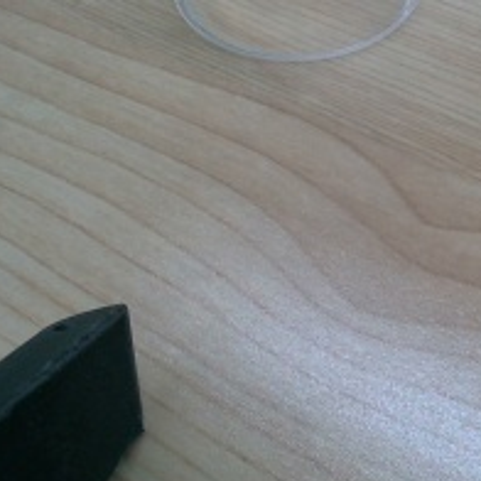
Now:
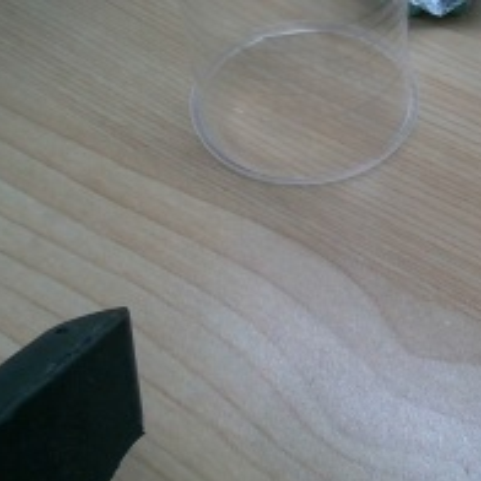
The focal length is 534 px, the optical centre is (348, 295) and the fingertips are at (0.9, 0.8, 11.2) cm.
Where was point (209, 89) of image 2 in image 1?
out of view
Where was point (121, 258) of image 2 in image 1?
[96, 137]
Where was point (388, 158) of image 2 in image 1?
[392, 33]
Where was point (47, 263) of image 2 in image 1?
[13, 144]
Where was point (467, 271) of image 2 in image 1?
out of view
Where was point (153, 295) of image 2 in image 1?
[136, 173]
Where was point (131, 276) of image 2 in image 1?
[108, 154]
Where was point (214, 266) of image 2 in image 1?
[204, 142]
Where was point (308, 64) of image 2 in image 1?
out of view
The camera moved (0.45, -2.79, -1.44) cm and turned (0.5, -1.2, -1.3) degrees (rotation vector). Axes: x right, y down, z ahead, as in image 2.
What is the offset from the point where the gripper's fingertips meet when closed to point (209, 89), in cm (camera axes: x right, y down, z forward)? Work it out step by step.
Same point in image 1: out of view, so can't triangulate
Depth ≈ 17.1 cm
Right of the camera = (x − centre x) × depth ÷ focal length = (209 − 348) × 17.1 ÷ 534 = -4.5 cm
Down from the camera = (y − centre y) × depth ÷ focal length = (89 − 295) × 17.1 ÷ 534 = -6.6 cm
Offset = (right, down, depth) − fingertips = (-4.5, -6.6, 17.1) − (0.9, 0.8, 11.2) = (-5.4, -7.4, 5.9) cm
If I closed now, would that point be between the fingertips? no
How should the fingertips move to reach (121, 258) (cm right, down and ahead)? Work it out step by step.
Same point in image 1: (96, 137)
Lens distortion: small
Corrected for the turn = (96, 137) rotated by (-0.5, 1.2, 1.3) degrees = (114, 138)
Parallax in y = 138 − 258 = -120 px
Pixels from centre = 138 − 295 = -157 px
Depth = (focal length × move down − pixels from centre × move ahead) ÷ parallax = (534 × (-2.79) − (-157) × (-1.44)) ÷ (-120) = (-1489.86 − 226.08) ÷ (-120) = -1715.94 ÷ (-120) = 14.3 cm
Right of the camera = (x − centre x) × depth ÷ focal length = (121 − 348) × 14.3 ÷ 534 = -6.1 cm
Down from the camera = (y − centre y) × depth ÷ focal length = (258 − 295) × 14.3 ÷ 534 = -1.0 cm
Offset = (right, down, depth) − fingertips = (-6.1, -1.0, 14.3) − (0.9, 0.8, 11.2) = (-7.0, -1.8, 3.1) cm
If I closed now, would that point be between the fingertips? no
